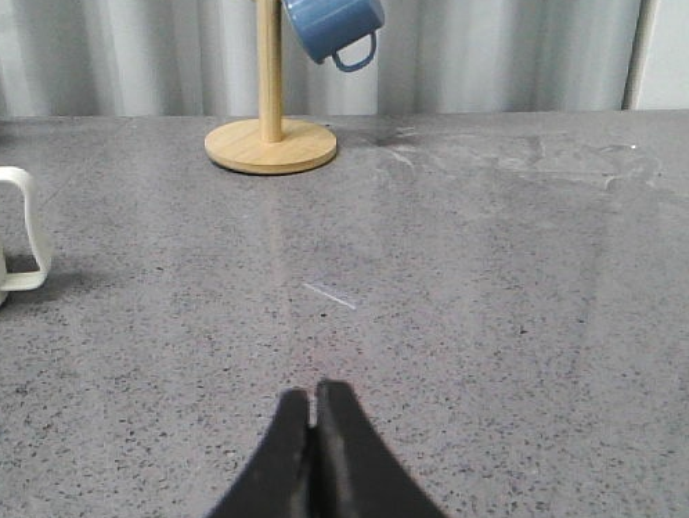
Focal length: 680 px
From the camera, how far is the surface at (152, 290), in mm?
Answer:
The depth is 431 millimetres.
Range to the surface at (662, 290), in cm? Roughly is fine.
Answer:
Looks like 44 centimetres.
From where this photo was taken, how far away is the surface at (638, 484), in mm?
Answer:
It's 296 millimetres away.
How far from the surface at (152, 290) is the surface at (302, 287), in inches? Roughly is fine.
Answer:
Estimated: 4 inches.
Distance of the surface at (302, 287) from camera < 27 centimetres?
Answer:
no
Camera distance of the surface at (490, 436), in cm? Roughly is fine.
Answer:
32 centimetres, roughly.
